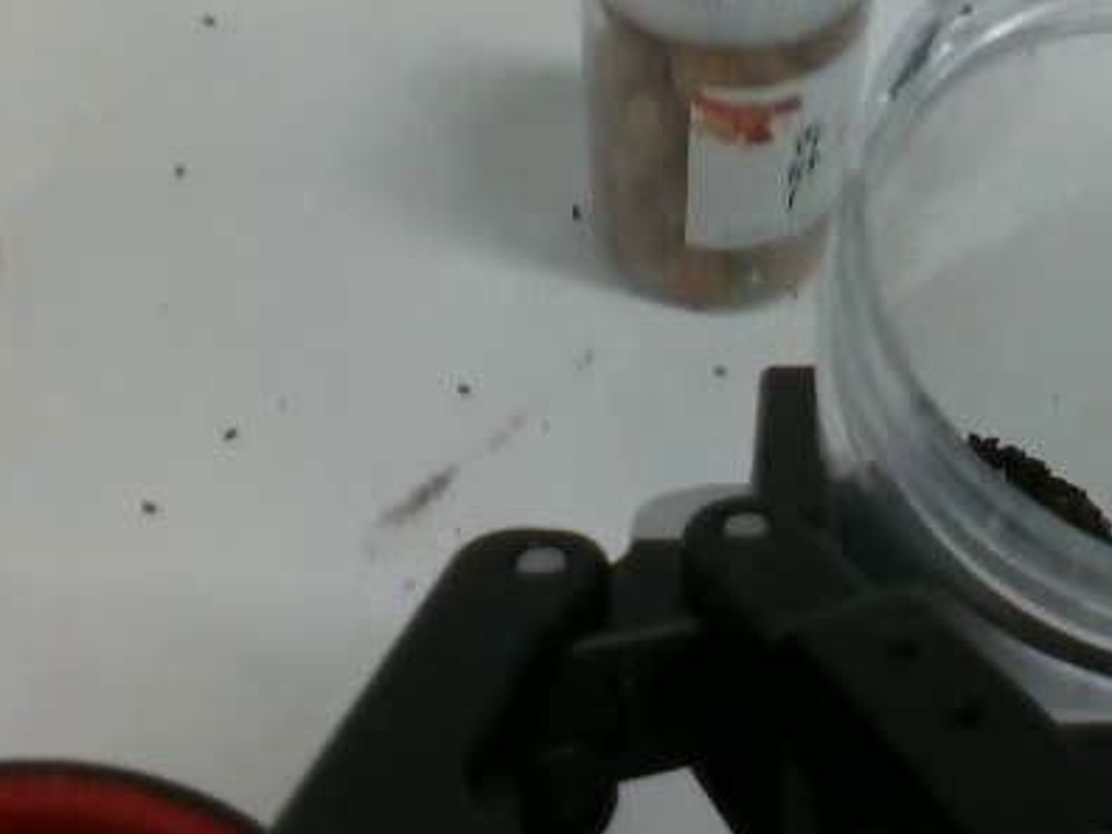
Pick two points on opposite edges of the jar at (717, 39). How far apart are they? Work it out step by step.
Physical span ~ 5.9 cm
Endpoints: (585, 39), (863, 39)
Span in pixels = 863 - 585 = 278 px
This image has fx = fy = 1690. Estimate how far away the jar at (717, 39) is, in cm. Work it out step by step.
Distance = focal length * physical span / span in pixels = 1690 * 5.9 / 278 = 35.9 cm
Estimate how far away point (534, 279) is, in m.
0.42
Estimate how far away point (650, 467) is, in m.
0.40
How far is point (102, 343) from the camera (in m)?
0.41
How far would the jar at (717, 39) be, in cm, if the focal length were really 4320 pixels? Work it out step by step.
Distance = focal length * physical span / span in pixels = 4320 * 5.9 / 278 = 91.7 cm
